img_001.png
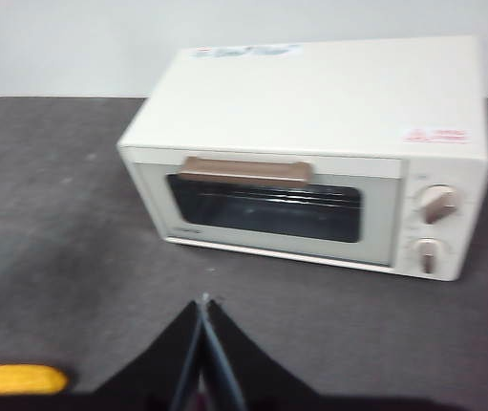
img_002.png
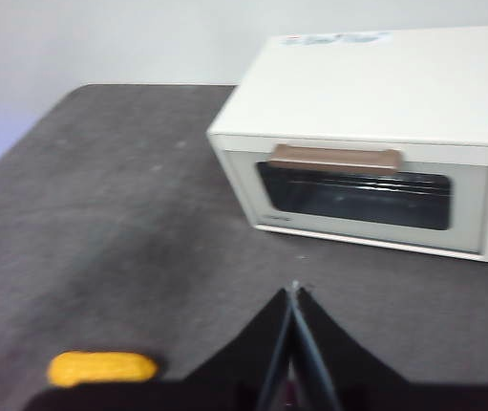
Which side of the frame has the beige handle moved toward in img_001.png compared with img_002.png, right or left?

Left

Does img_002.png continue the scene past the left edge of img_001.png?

Yes

